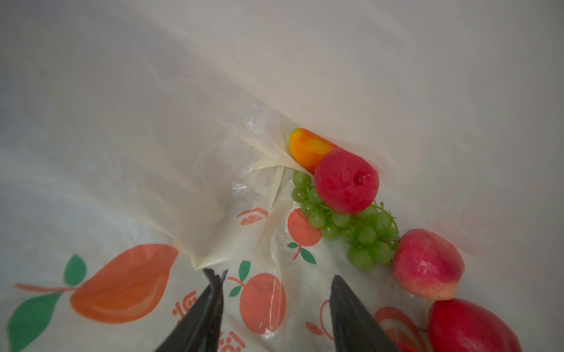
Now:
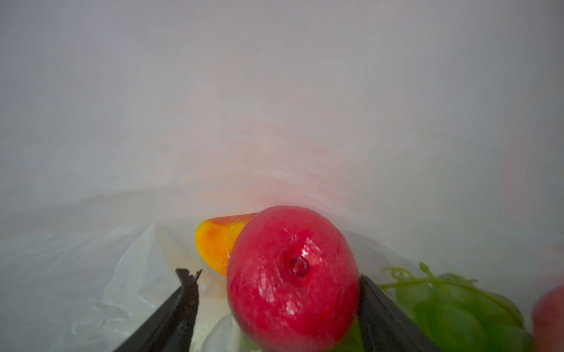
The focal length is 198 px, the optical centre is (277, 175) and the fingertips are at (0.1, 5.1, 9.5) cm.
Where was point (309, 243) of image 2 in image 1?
[367, 175]
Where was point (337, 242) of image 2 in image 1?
[376, 180]
